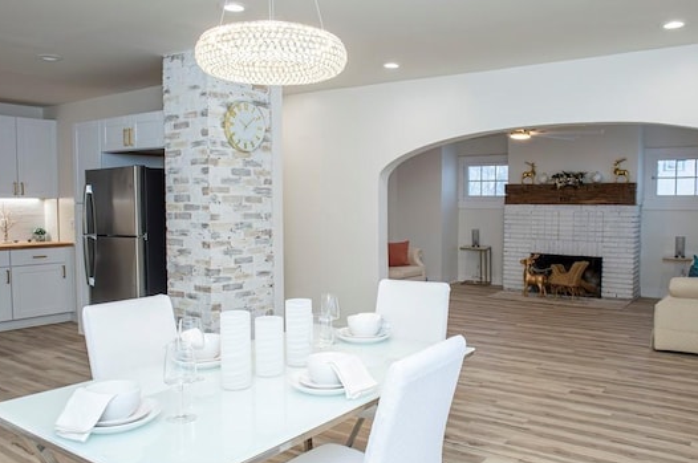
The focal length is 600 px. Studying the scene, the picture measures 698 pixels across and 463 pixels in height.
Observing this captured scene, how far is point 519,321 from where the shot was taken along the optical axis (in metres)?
6.98

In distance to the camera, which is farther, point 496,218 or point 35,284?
point 496,218

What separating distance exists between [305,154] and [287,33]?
4.27 metres

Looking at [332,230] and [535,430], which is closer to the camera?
[535,430]

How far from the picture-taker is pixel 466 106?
18.0ft

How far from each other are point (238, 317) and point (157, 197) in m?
3.49

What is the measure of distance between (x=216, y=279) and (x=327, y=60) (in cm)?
254

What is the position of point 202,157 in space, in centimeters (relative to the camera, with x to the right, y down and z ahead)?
(-110, -56, 456)

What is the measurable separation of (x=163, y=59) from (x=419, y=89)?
91.9 inches

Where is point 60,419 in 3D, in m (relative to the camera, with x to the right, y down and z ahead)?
(-0.82, 0.54, 1.73)

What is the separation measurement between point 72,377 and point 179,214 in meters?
1.55

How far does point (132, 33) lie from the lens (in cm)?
421

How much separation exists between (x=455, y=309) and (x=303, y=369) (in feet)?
18.7

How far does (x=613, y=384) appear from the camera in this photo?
451 centimetres

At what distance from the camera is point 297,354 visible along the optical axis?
236 centimetres

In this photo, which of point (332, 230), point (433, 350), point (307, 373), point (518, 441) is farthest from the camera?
point (332, 230)

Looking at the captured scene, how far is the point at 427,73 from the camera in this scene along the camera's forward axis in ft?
18.0

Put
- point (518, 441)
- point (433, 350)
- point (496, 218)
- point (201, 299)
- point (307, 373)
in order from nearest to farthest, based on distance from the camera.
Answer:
point (433, 350), point (307, 373), point (518, 441), point (201, 299), point (496, 218)

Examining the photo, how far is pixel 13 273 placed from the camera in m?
6.56

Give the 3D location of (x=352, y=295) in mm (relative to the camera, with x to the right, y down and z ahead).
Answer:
(36, 661, 6235)

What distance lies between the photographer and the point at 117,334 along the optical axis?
8.42 feet

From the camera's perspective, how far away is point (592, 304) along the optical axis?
8.03 metres

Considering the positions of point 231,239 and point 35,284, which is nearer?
point 231,239
